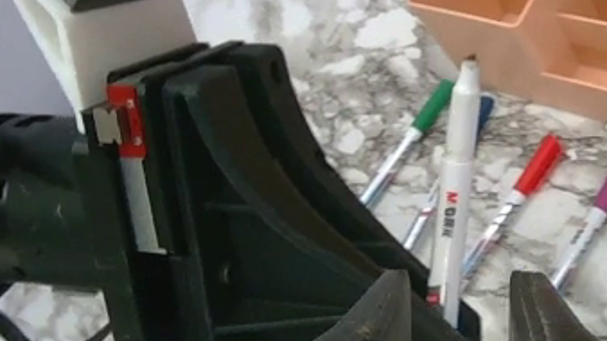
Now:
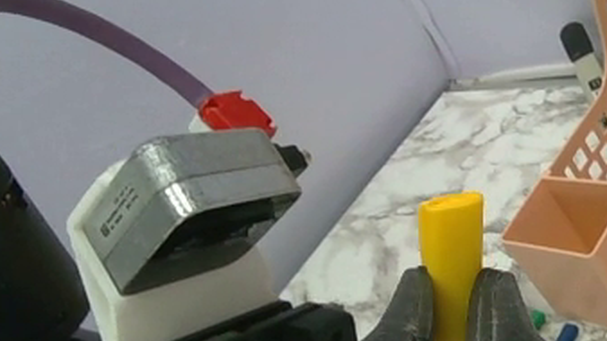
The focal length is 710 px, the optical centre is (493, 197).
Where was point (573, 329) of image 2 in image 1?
[488, 101]
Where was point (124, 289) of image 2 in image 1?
moved
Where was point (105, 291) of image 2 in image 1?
moved
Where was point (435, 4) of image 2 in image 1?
out of view
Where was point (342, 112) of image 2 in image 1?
out of view
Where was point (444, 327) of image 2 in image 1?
on the gripper
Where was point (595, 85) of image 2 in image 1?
out of view
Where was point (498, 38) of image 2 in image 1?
out of view
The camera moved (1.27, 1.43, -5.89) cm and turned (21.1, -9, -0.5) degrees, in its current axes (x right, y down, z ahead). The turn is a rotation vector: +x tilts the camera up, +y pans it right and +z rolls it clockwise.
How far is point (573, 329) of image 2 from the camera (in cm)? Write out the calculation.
In image 1: (488, 101)
Lens distortion: small
Corrected for the turn = (488, 101) rotated by (-21.1, 9, 0.5) degrees = (602, 368)
Parallax in y = 368 - 329 = 39 px
Pixels from centre = 368 - 197 = 171 px
Depth = (focal length × move down - pixels from centre × move ahead) / parallax = (710 × 1.43 - 171 × (-5.89)) / 39 = (1015.3 - (-1007.19)) / 39 = 2022.49 / 39 = 51.9 cm
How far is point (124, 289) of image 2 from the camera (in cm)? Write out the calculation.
In image 1: it moved, so can't triangulate
Depth by eye ≈ 17.9 cm
